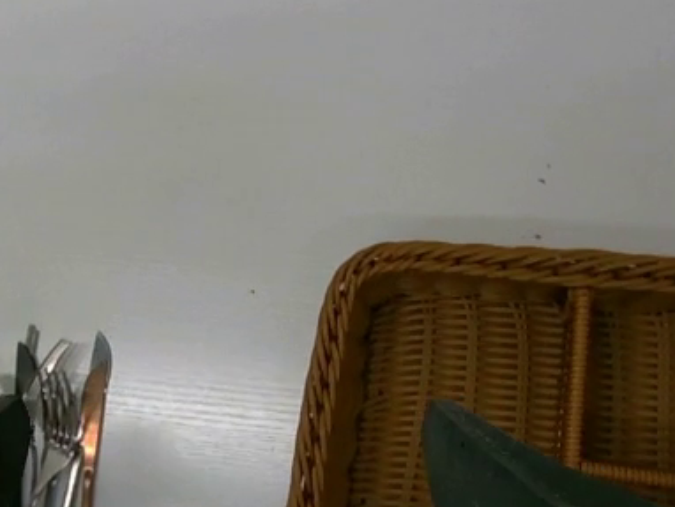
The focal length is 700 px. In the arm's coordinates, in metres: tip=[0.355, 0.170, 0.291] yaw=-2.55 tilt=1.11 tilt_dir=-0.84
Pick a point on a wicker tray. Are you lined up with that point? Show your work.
Wicker tray: at (640, 368)
Going straight down, the gripper lands at: (369, 452)
Error right in the picture ≈ 0.146 m
Error up in the picture ≈ 0.044 m
Picture right, in the arm's axes = (cos(yaw), sin(yaw)) = (cos(-2.55), sin(-2.55)) = (-0.830, -0.558)
Picture up, in the arm's axes = (-sin(yaw), cos(yaw)) = (0.558, -0.830)
Move = error right · picture right + error up · picture up = 0.146 · (-0.830, -0.558) + 0.044 · (0.558, -0.830) = (-0.097, -0.118) m
New position = tip + move = (0.355, 0.170) + (-0.097, -0.118) = (0.258, 0.052) m
Length of the move = √((-0.097)² + (-0.118)²) = 0.153 m
Lined up (within 0.02 m)? 0.153 ≥ 0.02, so no
